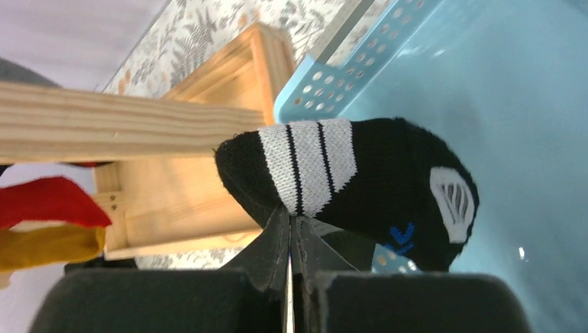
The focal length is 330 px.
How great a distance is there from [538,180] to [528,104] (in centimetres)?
5.6

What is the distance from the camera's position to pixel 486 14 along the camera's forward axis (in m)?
0.256

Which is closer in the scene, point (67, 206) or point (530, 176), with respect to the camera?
point (530, 176)

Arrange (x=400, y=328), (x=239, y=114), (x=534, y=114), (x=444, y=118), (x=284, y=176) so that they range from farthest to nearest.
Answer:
1. (x=239, y=114)
2. (x=444, y=118)
3. (x=534, y=114)
4. (x=284, y=176)
5. (x=400, y=328)

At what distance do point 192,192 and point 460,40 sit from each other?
43.4 centimetres

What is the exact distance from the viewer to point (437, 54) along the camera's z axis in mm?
282

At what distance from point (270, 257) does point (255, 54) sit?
310 mm

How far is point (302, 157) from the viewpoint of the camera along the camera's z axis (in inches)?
5.40

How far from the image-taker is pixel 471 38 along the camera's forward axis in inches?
10.39

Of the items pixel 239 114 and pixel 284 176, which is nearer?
pixel 284 176

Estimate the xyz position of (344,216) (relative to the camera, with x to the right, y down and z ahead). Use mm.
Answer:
(21, 21, 140)

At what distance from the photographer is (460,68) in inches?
10.64

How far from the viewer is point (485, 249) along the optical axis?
26.1 cm

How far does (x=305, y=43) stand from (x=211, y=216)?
29.0 centimetres

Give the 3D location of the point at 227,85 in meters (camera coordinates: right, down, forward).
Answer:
(-0.089, -0.107, 0.439)

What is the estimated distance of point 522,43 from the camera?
0.793 ft

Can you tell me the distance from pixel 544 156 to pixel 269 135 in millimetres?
212

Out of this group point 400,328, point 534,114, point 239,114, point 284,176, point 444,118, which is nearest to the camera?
point 400,328

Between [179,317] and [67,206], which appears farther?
[67,206]

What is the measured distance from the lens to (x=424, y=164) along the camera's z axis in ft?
0.516

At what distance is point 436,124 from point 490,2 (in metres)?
0.099

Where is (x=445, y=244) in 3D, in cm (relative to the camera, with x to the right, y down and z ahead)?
(7.6, 3.9, 16.4)

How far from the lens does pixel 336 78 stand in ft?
0.984
